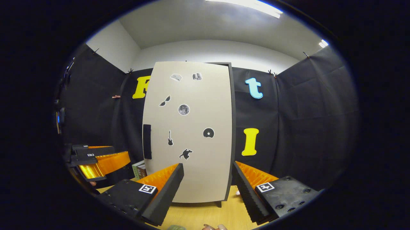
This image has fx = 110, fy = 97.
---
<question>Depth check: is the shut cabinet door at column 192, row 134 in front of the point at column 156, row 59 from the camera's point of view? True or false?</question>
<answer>True</answer>
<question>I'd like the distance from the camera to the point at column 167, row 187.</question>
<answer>75 millimeters or so.</answer>
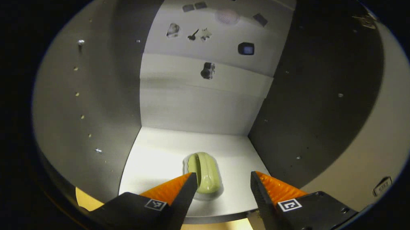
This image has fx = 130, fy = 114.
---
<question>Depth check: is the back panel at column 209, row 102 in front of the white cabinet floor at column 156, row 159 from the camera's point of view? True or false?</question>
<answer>False</answer>
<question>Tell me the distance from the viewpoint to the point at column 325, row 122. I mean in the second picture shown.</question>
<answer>About 147 millimeters.</answer>
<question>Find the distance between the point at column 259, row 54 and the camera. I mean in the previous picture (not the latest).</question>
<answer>Estimated at 1099 millimeters.</answer>
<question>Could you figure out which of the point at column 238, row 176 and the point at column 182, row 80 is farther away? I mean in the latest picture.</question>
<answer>The point at column 182, row 80 is further away.</answer>
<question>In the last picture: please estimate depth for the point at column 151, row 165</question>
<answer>It's roughly 252 millimeters from the lens.</answer>
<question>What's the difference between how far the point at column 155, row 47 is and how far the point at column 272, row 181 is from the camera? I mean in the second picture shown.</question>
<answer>Close to 151 millimeters.</answer>
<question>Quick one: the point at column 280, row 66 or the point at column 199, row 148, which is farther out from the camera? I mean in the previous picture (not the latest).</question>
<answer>The farther one is the point at column 280, row 66.</answer>
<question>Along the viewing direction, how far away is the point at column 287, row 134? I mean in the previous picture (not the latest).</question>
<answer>That's 774 millimeters.</answer>
